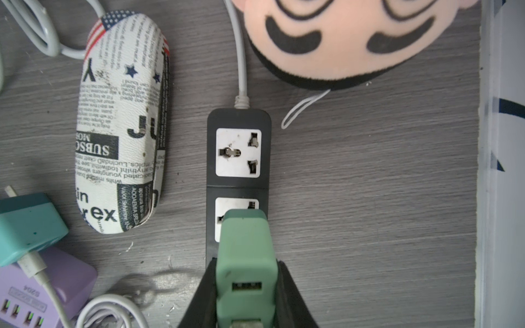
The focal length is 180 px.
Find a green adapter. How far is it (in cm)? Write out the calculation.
Position in the image: (247, 270)
Endpoints: (216, 268), (277, 268)
Size in pixels = 277 - 216 = 61 px
Physical size ≈ 2.3 cm
Depth = focal length · physical size / size in pixels = 180 · 2.3 / 61 = 6.8 cm
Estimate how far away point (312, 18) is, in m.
0.089
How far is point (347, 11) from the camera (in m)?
0.084
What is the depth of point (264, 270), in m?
0.069
